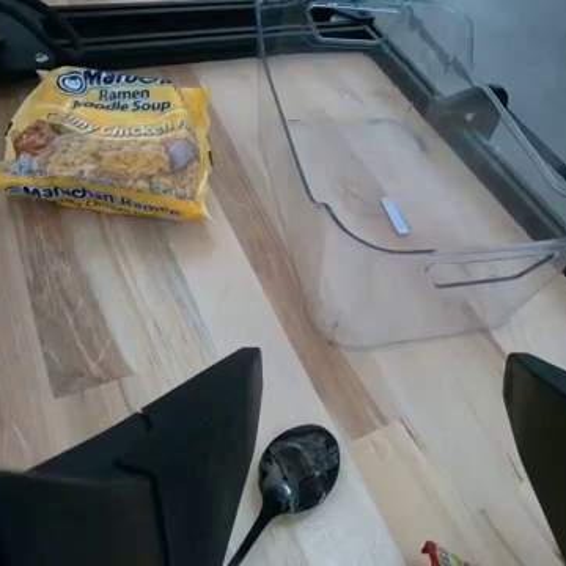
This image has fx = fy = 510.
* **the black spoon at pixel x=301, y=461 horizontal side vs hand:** Left.
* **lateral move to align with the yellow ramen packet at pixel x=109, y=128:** Left by 16.2 cm.
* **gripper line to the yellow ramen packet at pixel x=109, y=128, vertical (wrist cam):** Up by 3.6 cm.
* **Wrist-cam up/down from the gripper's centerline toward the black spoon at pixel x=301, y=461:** Down.
